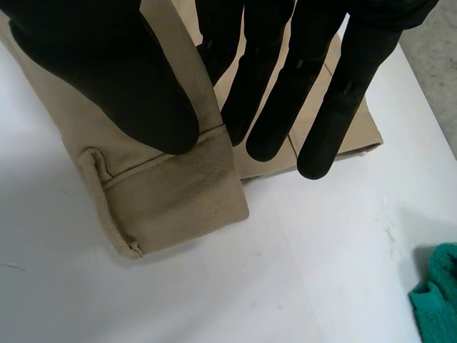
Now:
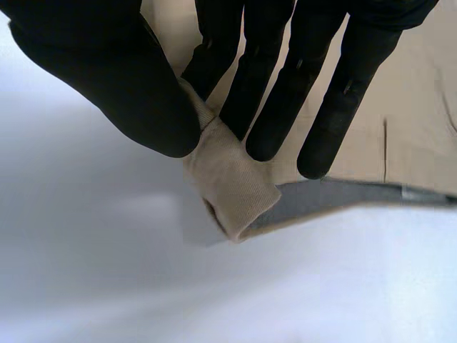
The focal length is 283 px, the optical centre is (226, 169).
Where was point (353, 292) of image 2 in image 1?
[263, 282]
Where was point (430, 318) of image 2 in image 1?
[351, 281]
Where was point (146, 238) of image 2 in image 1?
out of view
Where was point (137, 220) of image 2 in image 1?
out of view
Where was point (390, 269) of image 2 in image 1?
[298, 241]
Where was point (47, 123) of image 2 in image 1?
out of view
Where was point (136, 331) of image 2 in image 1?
out of view
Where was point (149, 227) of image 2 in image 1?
out of view
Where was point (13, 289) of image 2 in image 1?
out of view
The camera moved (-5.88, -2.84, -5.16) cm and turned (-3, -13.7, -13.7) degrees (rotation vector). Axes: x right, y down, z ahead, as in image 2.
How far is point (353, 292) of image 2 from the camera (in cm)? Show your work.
In image 1: (263, 282)
Lens distortion: small
With the camera's turn undone = (263, 282) rotated by (3, 13.7, 13.7) degrees = (305, 284)
Parallax in x = 305 - 353 = -48 px
Pixels from centre = 305 - 226 = 79 px
Depth = (focal length * move right - pixels from centre * move ahead) / parallax = (283 * (-5.88) - 79 * (-5.16)) / (-48) = (-1664.04 - (-407.64)) / (-48) = -1256.4 / (-48) = 26.2 cm
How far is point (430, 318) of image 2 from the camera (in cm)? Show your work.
In image 1: (351, 281)
Lens distortion: small
With the camera's turn undone = (351, 281) rotated by (3, 13.7, 13.7) degrees = (404, 316)
Parallax in x = 404 - 430 = -26 px
Pixels from centre = 404 - 226 = 178 px
Depth = (focal length * move right - pixels from centre * move ahead) / parallax = (283 * (-5.88) - 178 * (-5.16)) / (-26) = (-1664.04 - (-918.48)) / (-26) = -745.56 / (-26) = 28.7 cm
